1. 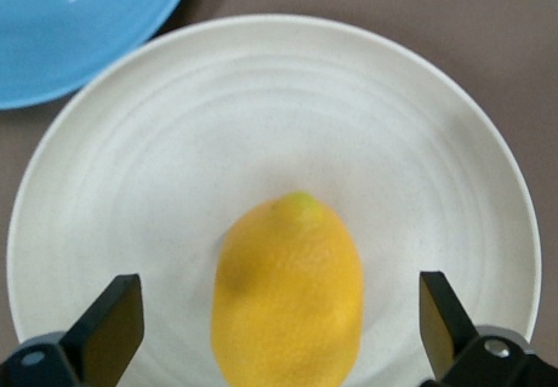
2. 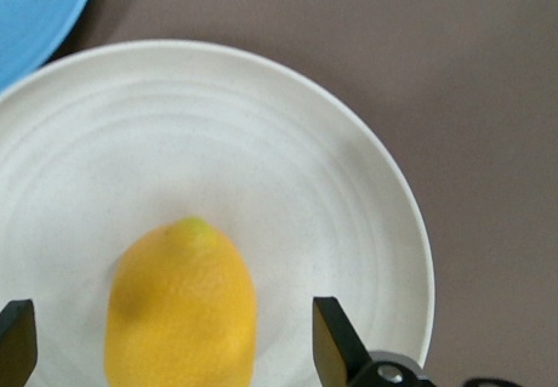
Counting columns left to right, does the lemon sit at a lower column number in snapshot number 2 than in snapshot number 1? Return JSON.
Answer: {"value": "yes"}
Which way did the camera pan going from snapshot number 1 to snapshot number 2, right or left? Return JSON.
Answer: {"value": "right"}
